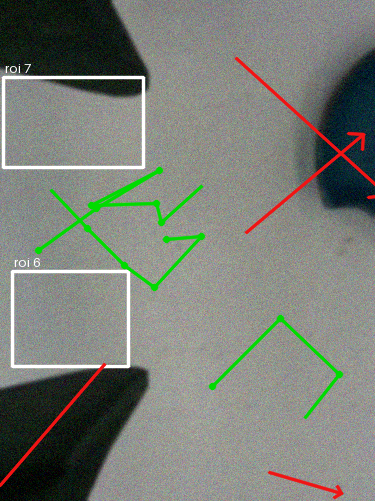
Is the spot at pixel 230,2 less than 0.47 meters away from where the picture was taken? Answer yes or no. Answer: Yes.
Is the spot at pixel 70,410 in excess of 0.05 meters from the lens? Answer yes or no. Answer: Yes.
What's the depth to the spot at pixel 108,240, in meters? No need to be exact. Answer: 0.39 meters.
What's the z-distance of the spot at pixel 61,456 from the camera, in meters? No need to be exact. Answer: 0.09 meters.
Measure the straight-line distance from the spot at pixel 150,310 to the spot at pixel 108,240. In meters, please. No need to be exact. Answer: 0.06 meters.
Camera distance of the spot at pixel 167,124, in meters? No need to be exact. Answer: 0.38 meters.
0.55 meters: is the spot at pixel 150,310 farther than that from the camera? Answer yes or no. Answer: No.
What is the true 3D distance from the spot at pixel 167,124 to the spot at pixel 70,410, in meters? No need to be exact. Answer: 0.30 meters.
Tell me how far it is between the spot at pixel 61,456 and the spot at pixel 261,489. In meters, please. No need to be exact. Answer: 0.40 meters.
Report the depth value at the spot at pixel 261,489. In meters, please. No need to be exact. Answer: 0.44 meters.
